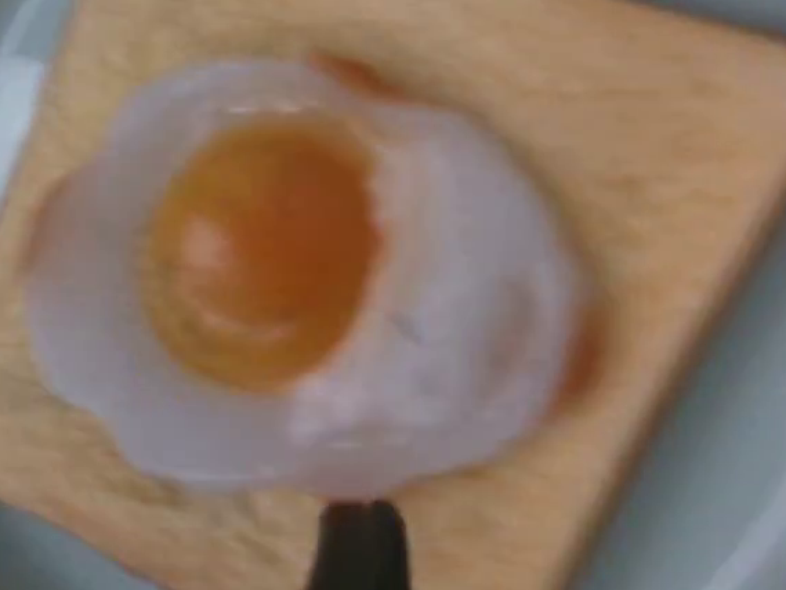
width of the egg in scene: 90mm
estimated 3D distance, the toast at (665, 112) to the egg at (308, 285): 56mm
estimated depth of the toast: 170mm
